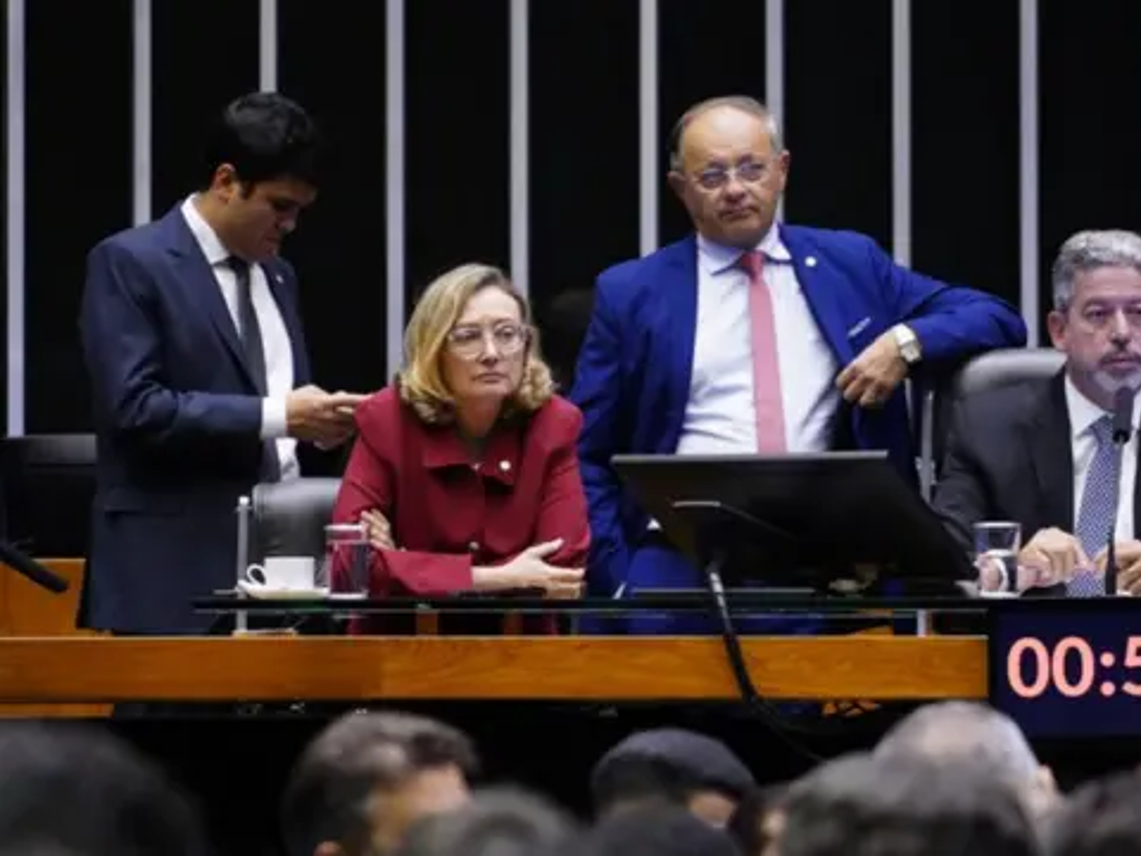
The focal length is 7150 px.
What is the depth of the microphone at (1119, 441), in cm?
1272.1
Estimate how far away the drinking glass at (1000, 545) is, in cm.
1241.8
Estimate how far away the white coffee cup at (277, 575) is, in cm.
1263.5
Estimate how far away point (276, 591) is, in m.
12.070
